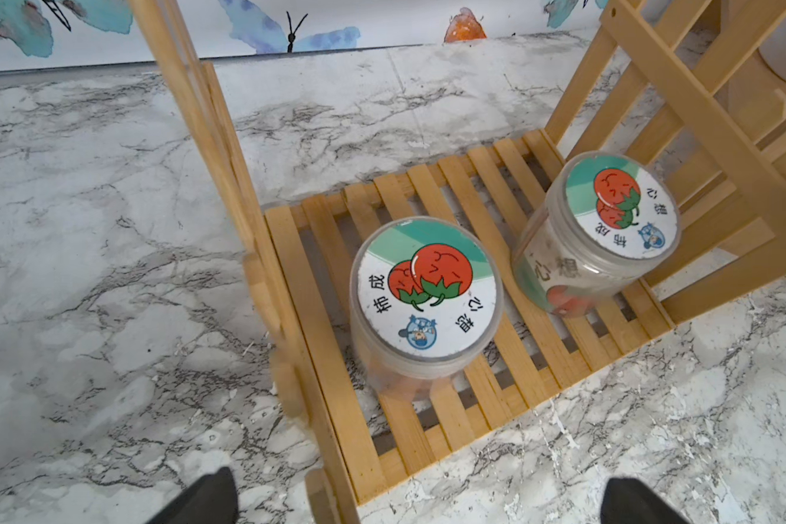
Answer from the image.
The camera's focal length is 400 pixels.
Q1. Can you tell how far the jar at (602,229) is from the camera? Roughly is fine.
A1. 24 cm

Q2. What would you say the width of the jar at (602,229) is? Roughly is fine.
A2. 7 cm

